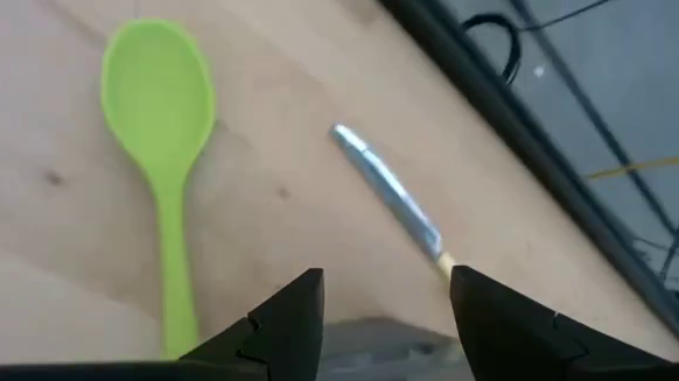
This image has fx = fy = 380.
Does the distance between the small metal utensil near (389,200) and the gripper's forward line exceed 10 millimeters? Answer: yep
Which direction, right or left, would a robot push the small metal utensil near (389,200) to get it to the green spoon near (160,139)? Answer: left
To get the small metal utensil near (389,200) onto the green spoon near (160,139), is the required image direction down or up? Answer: up
